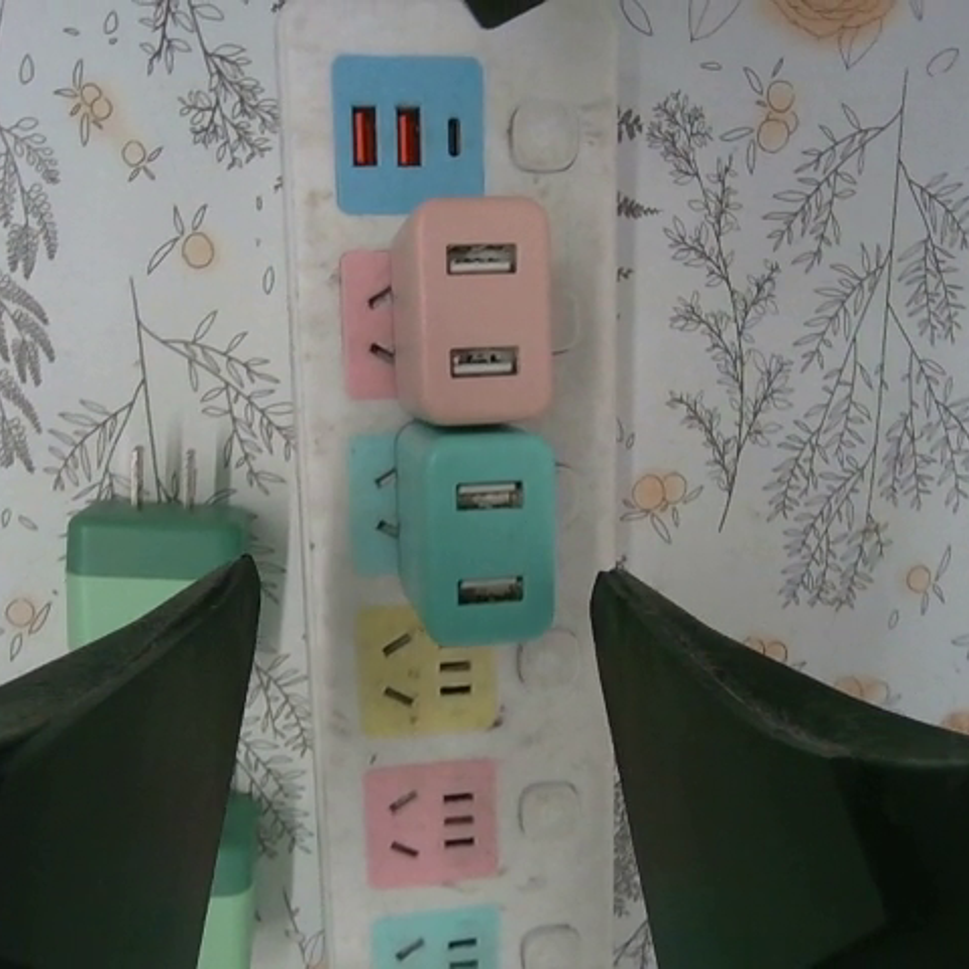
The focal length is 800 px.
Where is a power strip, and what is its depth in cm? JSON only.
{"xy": [485, 737], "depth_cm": 20.1}
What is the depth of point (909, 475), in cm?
24.0
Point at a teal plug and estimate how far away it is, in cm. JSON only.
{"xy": [477, 485], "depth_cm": 14.6}
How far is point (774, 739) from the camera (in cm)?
7.1
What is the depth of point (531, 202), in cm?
14.0
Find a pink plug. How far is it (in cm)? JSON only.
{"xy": [467, 257], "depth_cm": 14.0}
